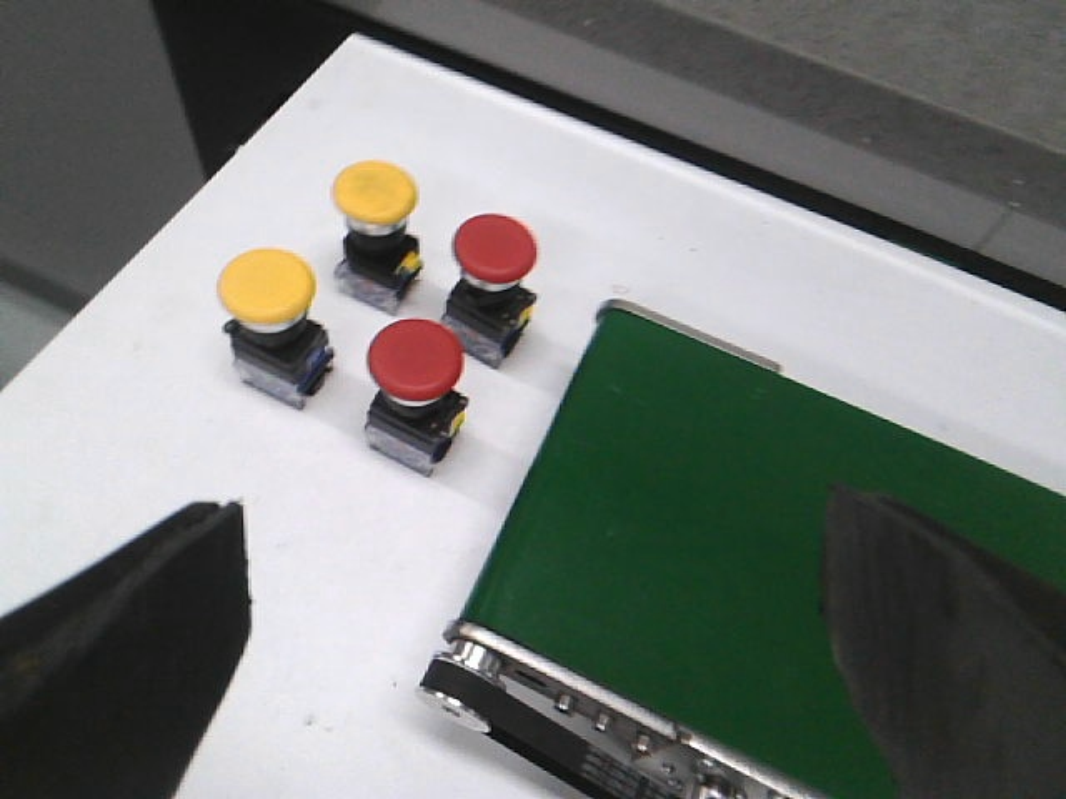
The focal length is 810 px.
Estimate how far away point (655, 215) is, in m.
0.481
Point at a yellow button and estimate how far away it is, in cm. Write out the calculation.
Position in the image: (375, 192)
Opposite edges: (333, 193), (417, 193)
Span in the image = 417 − 333 = 84 px
Actual span ≈ 3.7 cm
Depth = focal length × actual span ÷ span in the image = 810 × 3.7 ÷ 84 = 35.7 cm
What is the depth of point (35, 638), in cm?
6.5
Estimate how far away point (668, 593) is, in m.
0.291
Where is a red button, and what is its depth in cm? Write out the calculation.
Position in the image: (417, 357)
Opposite edges: (367, 361), (462, 361)
Span in the image = 462 − 367 = 95 px
Actual span ≈ 3.7 cm
Depth = focal length × actual span ÷ span in the image = 810 × 3.7 ÷ 95 = 31.5 cm
